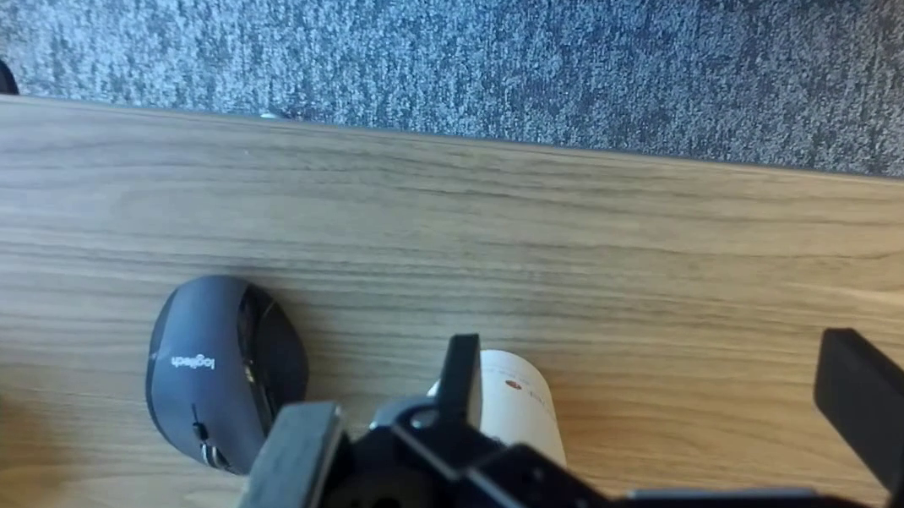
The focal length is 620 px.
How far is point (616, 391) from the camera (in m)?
0.305
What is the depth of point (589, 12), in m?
0.966
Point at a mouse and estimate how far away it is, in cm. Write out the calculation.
Location: (226, 363)
Edge pixels: (167, 440), (272, 298)
Size in pixels = sqrt((272 - 167)**2 + (440 - 298)**2) = 177 px
Actual size ~ 8.1 cm
Depth = focal length * actual size / size in pixels = 620 * 8.1 / 177 = 28.4 cm
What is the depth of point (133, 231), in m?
0.302
